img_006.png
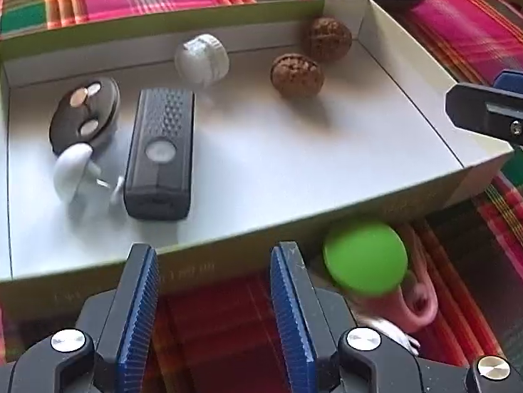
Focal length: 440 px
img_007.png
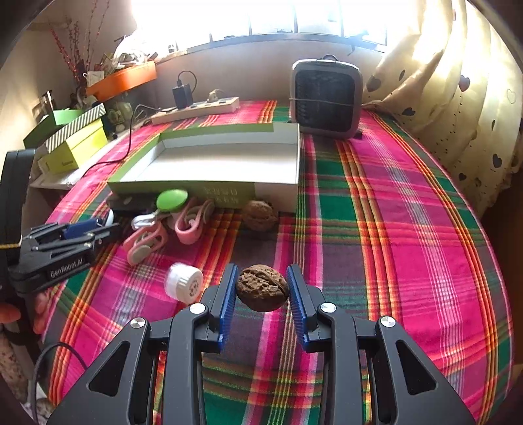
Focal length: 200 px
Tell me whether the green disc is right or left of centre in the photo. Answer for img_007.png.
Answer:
left
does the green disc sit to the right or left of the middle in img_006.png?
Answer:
right
